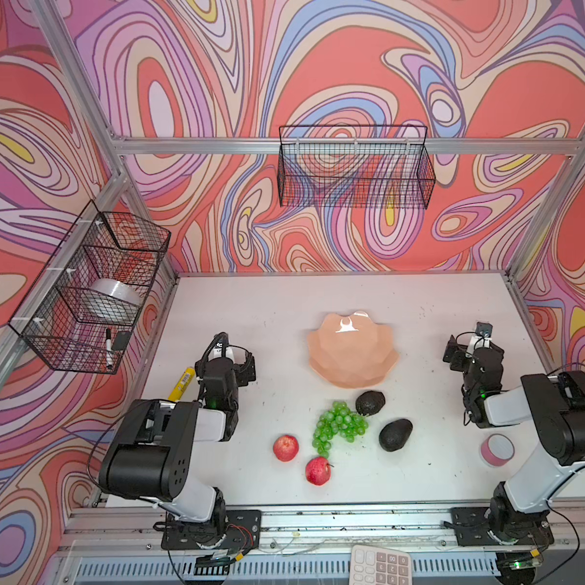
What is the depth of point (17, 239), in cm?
64.8
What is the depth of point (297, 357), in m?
1.03
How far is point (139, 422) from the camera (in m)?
0.49
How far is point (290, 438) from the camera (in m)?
0.83
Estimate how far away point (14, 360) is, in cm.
60.4
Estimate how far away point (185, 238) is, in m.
1.16
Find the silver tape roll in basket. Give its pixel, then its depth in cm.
(121, 296), 74.9 cm
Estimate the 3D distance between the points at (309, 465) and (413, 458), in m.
0.25
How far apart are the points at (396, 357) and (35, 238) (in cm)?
86.8
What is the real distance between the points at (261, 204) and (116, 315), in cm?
52.0
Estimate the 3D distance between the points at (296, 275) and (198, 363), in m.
0.53
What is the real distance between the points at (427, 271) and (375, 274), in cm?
18.9
